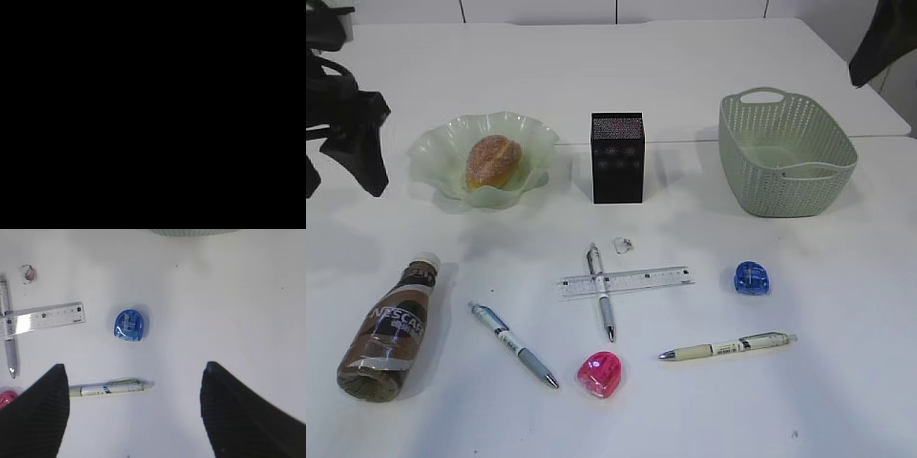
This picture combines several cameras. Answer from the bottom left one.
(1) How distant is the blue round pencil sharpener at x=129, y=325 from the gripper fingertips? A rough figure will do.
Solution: 23 cm
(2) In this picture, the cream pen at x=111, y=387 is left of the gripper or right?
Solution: left
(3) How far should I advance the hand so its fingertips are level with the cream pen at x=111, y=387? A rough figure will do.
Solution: 19 cm
